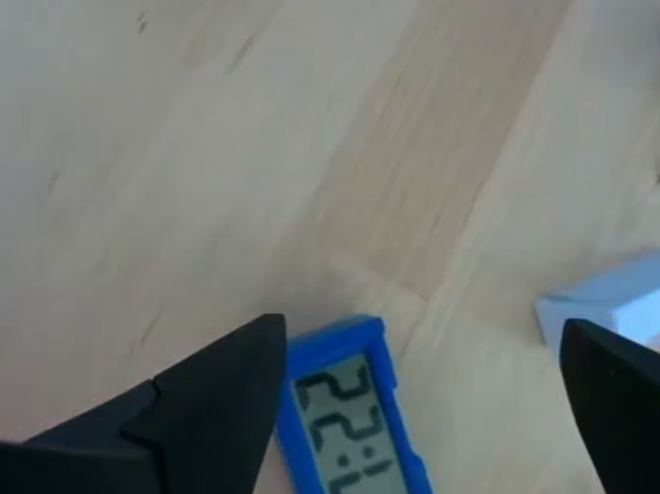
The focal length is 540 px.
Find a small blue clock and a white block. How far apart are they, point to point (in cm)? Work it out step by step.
Small blue clock: pixel (352, 446), depth ≈ 14.5 cm
White block: pixel (649, 294), depth ≈ 16.2 cm
Offset in the image plane ≈ 9.8 cm
Depth offset = 16.2 − 14.5 = 1.7 cm
Straight-line distance = √(offset in the image plane² + depth offset²) = √(9.8² + 1.7²) = 9.9 cm
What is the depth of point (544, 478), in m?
0.177
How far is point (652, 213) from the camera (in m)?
0.199
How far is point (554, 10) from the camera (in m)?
0.186
